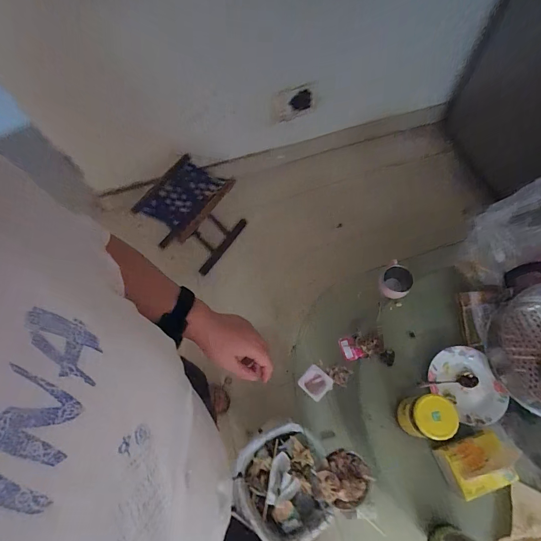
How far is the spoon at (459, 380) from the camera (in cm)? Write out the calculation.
Edge pixels: (419, 383), (478, 383)
Physical size across the line of sight ≈ 14.2 cm
Size in the image = 478 - 419 = 59 px
Focal length ≈ 320 px
Depth = focal length × physical size / size in the image = 320 × 14.2 / 59 = 77.0 cm
